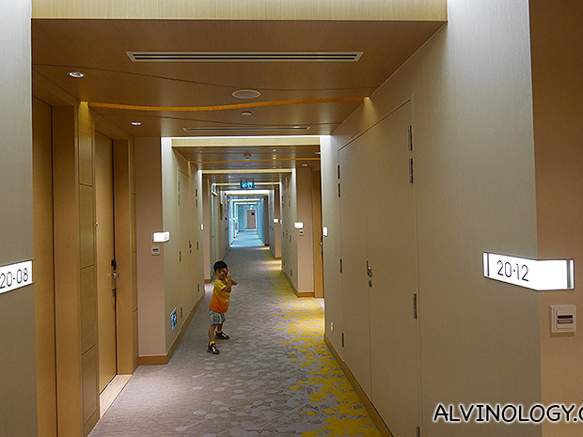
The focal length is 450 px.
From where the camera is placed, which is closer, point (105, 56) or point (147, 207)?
point (105, 56)

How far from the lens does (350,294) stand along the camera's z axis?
4791 millimetres

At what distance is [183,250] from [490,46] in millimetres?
6172

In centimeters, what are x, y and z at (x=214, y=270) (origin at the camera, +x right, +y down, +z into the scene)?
(-109, 73, 637)

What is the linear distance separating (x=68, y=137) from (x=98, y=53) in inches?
50.2

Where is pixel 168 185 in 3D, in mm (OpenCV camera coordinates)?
(-1664, -445, 6062)

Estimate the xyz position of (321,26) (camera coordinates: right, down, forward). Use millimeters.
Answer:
(149, -976, 2311)

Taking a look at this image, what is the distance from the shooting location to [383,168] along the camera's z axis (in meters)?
3.51

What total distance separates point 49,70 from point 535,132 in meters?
2.80

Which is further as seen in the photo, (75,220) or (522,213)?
(75,220)

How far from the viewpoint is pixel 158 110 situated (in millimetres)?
4098

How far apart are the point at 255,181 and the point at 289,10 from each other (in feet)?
38.1

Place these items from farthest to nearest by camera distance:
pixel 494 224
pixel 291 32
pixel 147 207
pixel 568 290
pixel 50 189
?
pixel 147 207, pixel 50 189, pixel 291 32, pixel 494 224, pixel 568 290

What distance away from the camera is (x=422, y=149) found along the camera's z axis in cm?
274

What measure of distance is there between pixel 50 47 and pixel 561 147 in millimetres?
2543

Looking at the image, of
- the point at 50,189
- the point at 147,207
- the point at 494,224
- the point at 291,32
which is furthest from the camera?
the point at 147,207

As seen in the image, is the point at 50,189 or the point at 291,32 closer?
the point at 291,32

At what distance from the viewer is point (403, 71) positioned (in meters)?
3.02

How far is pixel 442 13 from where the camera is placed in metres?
2.35

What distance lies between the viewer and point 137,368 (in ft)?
18.0

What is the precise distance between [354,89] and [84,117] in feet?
7.61

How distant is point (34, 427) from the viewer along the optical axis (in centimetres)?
204

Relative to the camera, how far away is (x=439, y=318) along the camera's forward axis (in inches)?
100
